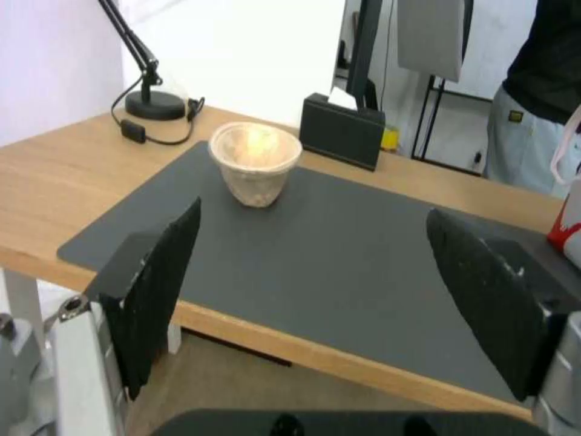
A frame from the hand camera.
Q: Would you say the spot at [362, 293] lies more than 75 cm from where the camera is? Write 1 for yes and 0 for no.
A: 0
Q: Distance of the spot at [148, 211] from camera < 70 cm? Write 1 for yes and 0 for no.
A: 1
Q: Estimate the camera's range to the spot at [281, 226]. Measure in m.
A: approx. 0.457 m
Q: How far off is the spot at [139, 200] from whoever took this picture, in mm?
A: approx. 438 mm
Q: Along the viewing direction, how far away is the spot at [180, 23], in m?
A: approx. 0.885 m
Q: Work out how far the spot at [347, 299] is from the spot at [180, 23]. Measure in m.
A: approx. 0.839 m
